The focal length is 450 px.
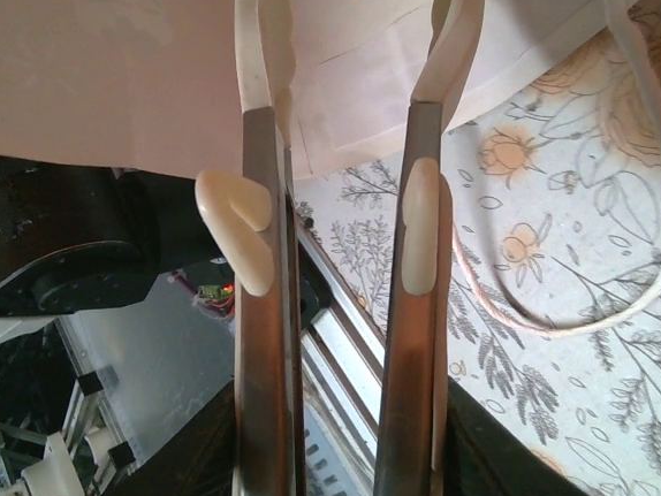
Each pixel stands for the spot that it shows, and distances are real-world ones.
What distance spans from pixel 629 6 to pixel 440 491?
15.1 centimetres

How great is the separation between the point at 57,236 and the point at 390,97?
0.156 m

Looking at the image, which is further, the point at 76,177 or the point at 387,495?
the point at 76,177

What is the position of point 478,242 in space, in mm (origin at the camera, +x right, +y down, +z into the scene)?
(63, -2, 190)

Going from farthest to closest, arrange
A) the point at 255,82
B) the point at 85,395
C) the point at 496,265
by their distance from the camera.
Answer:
the point at 85,395 > the point at 496,265 > the point at 255,82

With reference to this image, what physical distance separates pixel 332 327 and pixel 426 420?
0.191 meters

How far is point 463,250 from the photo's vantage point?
196 millimetres

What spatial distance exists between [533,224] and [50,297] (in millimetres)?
205

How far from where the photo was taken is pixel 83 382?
2.044ft

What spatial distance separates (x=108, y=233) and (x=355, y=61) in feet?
0.449

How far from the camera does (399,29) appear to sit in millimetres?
191

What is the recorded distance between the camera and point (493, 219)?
0.183 metres

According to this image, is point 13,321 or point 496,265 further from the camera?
point 13,321

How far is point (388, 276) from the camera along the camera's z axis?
0.229 meters

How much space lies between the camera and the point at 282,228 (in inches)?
3.43

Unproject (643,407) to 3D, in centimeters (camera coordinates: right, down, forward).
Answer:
(11.2, 5.7, 15.9)

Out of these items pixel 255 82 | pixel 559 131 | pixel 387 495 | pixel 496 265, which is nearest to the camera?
pixel 387 495

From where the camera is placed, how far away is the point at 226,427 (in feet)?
0.238

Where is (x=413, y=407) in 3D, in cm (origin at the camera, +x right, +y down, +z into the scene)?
(1.4, 2.7, 7.4)

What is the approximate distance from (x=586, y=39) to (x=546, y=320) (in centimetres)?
10.2

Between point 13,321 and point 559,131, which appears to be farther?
point 13,321

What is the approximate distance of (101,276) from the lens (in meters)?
0.204

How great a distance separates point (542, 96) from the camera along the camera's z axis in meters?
0.160
